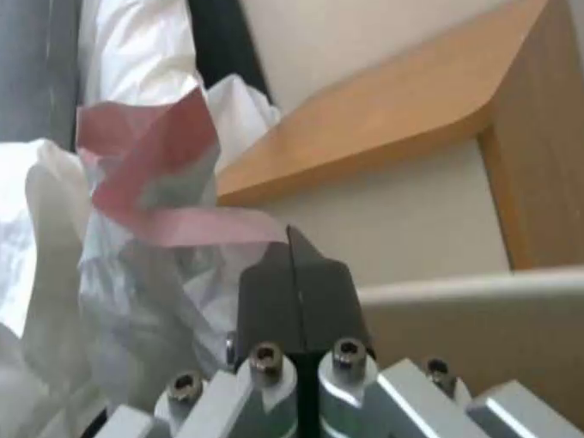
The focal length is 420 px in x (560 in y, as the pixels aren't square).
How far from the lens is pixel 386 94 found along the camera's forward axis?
468 mm

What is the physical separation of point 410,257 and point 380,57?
1.237ft

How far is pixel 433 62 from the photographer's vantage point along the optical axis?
0.486 meters

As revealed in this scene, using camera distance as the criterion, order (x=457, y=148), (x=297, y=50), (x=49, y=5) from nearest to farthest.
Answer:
(x=457, y=148) → (x=49, y=5) → (x=297, y=50)

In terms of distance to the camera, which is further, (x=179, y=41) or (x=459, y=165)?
(x=179, y=41)

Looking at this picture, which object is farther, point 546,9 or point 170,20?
point 170,20

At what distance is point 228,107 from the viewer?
75.2 cm

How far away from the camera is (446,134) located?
30.7cm

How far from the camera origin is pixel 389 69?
1.924 feet

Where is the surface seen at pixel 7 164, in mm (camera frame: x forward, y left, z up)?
(351, 253, 36)

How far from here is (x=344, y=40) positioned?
2.315ft

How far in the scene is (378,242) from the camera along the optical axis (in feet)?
1.289

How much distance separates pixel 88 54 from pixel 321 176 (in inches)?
20.31

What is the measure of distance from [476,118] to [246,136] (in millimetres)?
496

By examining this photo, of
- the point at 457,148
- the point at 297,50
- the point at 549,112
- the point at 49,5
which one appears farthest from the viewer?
the point at 297,50

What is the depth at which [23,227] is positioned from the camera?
1.106 feet

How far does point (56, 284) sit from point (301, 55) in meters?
0.516

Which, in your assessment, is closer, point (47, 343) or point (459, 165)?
point (459, 165)

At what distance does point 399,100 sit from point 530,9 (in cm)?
16.5

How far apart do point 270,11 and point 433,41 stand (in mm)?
310

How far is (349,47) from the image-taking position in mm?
707

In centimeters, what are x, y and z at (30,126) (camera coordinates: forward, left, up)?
(63.5, 41.8, 11.1)

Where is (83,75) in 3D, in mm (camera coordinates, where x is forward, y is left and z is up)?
(695, 361, 187)
